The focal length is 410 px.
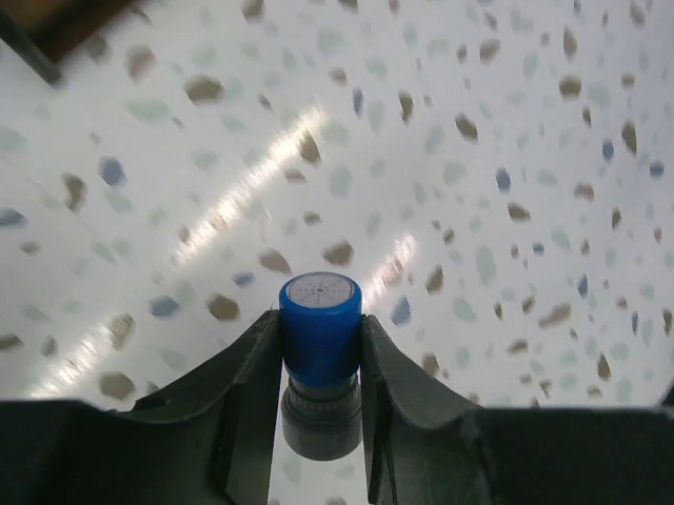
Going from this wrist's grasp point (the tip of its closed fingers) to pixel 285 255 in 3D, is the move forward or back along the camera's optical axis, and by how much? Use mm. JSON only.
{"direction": "forward", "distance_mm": 105}

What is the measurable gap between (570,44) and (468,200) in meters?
0.154

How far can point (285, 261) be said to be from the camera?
0.830ft

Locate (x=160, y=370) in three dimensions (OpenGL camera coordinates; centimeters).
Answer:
(-10.5, -6.6, -23.3)

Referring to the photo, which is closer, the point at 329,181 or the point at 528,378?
the point at 329,181

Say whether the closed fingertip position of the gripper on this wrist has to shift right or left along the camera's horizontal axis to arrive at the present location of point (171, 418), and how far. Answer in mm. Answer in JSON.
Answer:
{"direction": "left", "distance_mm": 18}

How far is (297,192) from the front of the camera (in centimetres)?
25.6

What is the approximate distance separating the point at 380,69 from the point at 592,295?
9.08 inches

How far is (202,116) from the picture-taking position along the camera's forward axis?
242 millimetres

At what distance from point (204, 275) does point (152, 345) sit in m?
0.049

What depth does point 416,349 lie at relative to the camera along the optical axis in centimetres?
27.4

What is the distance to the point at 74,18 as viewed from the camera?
21.5 centimetres

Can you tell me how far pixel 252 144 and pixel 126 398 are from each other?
0.163m

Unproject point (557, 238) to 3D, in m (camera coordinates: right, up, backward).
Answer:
(0.160, 0.013, -0.306)

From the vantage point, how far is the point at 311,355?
0.428ft

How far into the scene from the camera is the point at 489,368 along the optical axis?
0.945 ft

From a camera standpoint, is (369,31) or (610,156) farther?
(610,156)

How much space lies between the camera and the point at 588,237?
0.313 metres

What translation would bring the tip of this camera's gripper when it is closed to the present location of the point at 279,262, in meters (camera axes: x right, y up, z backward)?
(-0.031, 0.020, -0.104)

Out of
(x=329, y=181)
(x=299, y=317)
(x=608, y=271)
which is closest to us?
(x=299, y=317)

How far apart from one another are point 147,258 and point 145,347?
5.1 centimetres

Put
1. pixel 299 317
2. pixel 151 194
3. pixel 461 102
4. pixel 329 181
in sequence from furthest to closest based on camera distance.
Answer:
1. pixel 461 102
2. pixel 329 181
3. pixel 151 194
4. pixel 299 317

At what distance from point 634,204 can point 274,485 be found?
1.112ft

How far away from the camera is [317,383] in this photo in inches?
5.32

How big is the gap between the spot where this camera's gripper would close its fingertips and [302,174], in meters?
0.134

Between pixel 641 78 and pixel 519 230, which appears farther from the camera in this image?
pixel 641 78

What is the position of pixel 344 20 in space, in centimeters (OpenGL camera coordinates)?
(0.1, 15.4, -26.6)
